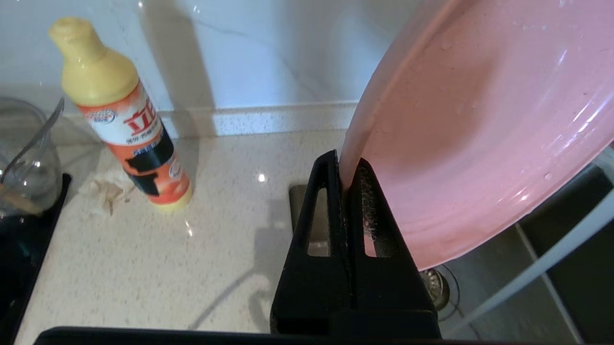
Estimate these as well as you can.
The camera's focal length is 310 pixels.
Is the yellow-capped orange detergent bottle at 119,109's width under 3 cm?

No.

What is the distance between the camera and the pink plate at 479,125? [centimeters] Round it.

About 18 cm.

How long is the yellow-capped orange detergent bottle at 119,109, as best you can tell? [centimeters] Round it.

About 22 cm.

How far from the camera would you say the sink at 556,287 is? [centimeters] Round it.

About 56 cm.

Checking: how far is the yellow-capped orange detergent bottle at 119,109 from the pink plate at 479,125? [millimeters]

About 289 mm.

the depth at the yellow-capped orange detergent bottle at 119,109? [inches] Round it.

About 11 in.

